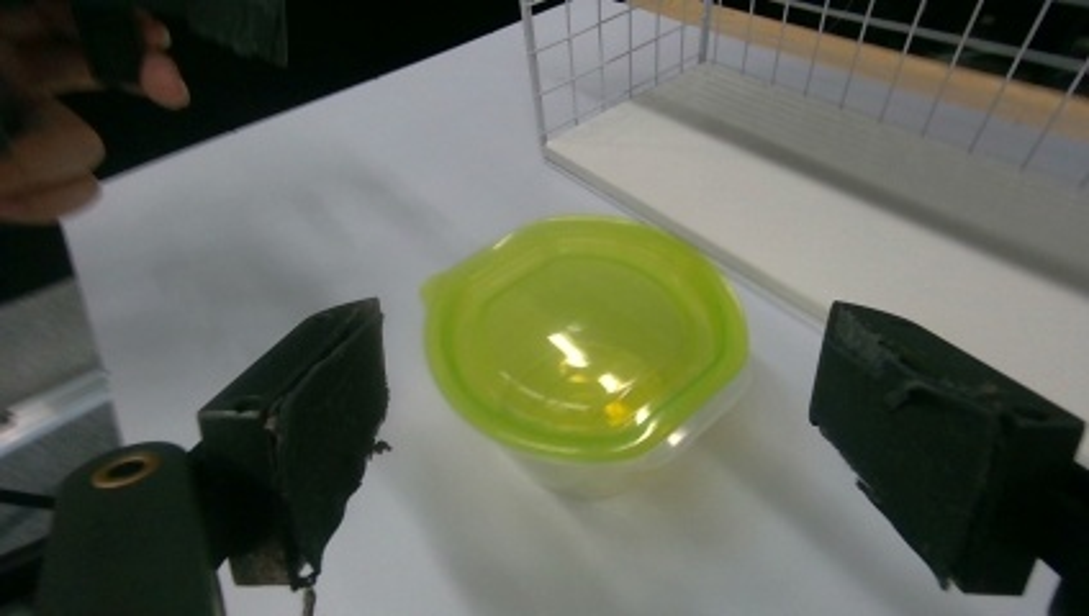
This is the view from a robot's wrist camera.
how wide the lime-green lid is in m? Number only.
0.101
